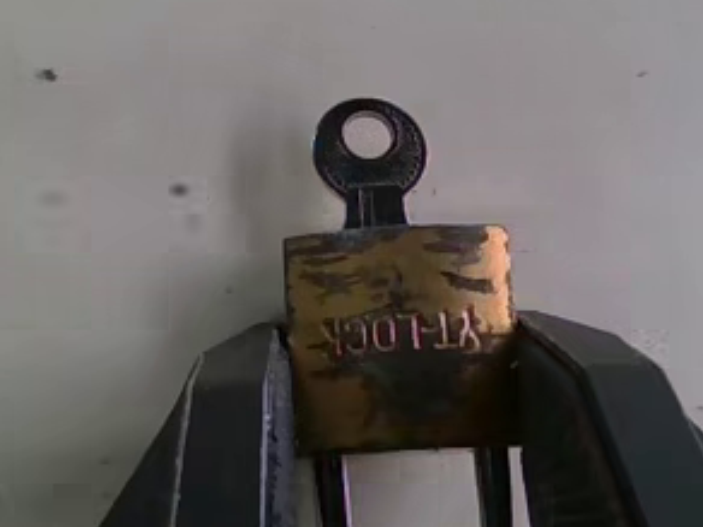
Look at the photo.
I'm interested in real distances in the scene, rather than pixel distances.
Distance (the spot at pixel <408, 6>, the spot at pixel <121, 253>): 48 mm
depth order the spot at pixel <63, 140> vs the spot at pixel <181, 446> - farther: the spot at pixel <63, 140>
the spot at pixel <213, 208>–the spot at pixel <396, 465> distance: 37 mm
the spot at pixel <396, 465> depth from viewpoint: 113 mm
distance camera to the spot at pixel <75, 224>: 111 mm
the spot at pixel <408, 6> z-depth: 122 mm
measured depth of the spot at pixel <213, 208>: 114 mm
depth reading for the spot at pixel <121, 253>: 111 mm
